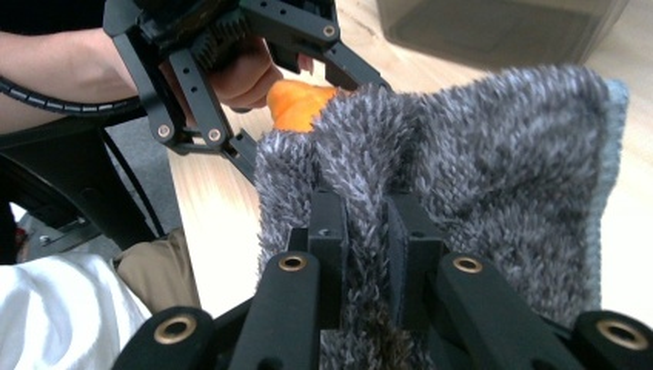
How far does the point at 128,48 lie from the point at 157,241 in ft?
0.94

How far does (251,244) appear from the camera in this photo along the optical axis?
24.9cm

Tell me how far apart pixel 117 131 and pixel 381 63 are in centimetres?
160.2

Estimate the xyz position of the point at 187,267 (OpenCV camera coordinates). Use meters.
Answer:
(-0.141, 0.084, 0.339)

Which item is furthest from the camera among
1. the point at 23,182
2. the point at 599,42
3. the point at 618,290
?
the point at 23,182

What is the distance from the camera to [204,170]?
0.31 metres

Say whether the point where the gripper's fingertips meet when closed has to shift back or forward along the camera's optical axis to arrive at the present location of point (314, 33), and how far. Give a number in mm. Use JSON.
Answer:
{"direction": "forward", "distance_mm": 36}

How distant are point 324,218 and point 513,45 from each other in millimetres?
294

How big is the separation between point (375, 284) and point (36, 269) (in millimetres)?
364

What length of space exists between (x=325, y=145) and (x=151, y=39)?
10.9 centimetres

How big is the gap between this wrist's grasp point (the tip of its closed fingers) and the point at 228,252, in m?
0.17

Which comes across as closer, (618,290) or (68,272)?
(618,290)

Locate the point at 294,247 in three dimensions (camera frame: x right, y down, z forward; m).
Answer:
(-0.008, 0.015, 0.081)

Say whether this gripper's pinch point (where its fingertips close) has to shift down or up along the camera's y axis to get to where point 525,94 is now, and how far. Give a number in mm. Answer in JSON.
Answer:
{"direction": "up", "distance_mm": 28}

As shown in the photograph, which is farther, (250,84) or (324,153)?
(250,84)

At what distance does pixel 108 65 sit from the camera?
23.7cm

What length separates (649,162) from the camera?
0.22m

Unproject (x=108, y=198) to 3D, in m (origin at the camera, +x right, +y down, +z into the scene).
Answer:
(-0.297, 0.018, 0.453)

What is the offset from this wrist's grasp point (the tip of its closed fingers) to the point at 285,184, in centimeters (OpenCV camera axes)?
(-2.0, -0.7, -2.1)

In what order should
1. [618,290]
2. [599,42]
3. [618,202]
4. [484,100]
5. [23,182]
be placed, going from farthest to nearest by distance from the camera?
[23,182] → [599,42] → [618,202] → [618,290] → [484,100]

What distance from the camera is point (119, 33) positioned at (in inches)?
5.73

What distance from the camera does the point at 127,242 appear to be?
52.4 centimetres

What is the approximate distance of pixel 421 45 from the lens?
1.131ft

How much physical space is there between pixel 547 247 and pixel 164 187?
137.0 cm

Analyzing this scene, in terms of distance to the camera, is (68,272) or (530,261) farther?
(68,272)

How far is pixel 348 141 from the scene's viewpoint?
86 mm

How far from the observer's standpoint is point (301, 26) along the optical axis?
0.491 ft
